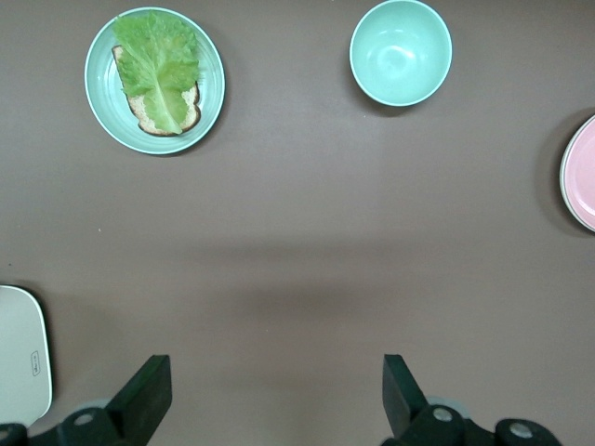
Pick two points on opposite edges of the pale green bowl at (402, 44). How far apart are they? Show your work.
Actual span ≈ 13.4 cm
Edge pixels: (350, 52), (451, 52)
Span in the image = 451 − 350 = 101 px
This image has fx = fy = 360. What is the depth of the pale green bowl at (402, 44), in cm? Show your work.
Depth = focal length × actual span ÷ span in the image = 360 × 13.4 ÷ 101 = 47.8 cm
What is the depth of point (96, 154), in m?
0.550
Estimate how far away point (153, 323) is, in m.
0.591
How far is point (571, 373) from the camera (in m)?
0.592
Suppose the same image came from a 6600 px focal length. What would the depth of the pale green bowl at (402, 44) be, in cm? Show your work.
Depth = focal length × actual span ÷ span in the image = 6600 × 13.4 ÷ 101 = 875.6 cm
